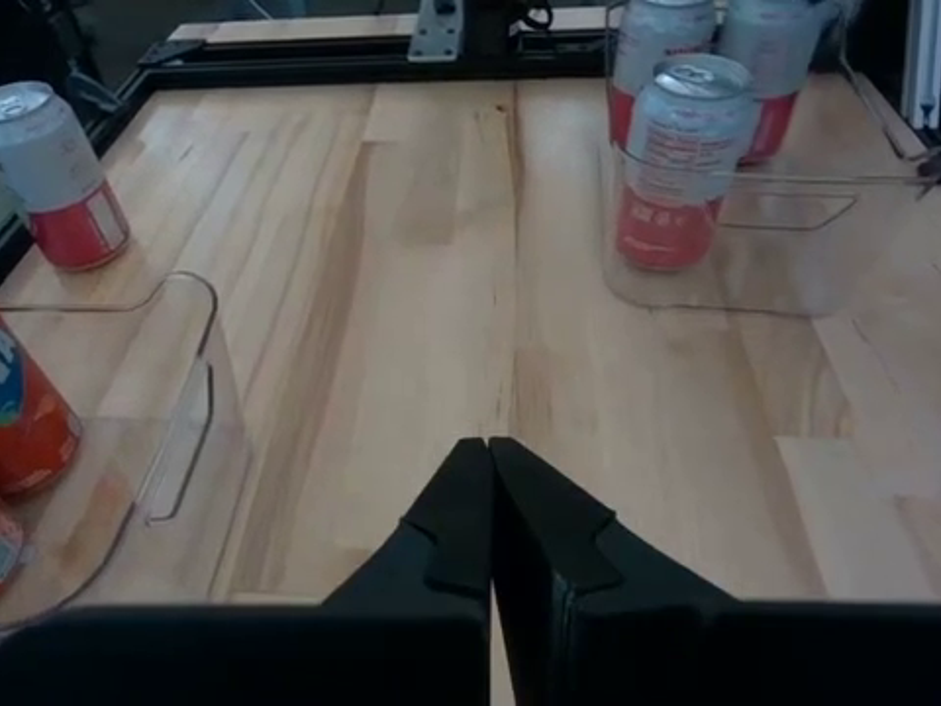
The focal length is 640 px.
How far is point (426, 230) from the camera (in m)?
0.49
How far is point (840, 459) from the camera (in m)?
0.33
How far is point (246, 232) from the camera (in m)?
0.50
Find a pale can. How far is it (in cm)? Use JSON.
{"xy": [696, 110], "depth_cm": 34.0}
